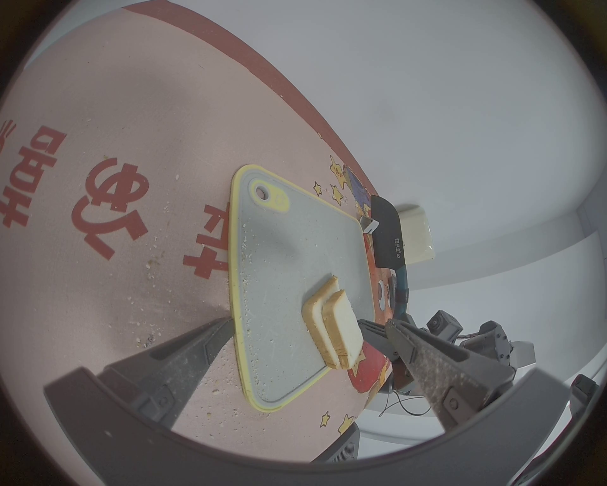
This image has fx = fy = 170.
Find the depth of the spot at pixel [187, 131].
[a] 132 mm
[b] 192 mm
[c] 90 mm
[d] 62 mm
[c] 90 mm
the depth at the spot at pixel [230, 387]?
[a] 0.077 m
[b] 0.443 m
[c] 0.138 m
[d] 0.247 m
[a] 0.077 m
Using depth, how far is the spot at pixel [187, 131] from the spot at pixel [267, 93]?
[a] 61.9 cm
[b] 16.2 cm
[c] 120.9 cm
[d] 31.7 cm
[b] 16.2 cm
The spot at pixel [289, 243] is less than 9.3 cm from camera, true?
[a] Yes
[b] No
[b] No
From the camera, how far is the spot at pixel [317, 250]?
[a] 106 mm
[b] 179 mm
[b] 179 mm
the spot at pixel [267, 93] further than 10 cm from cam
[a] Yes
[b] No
[a] Yes
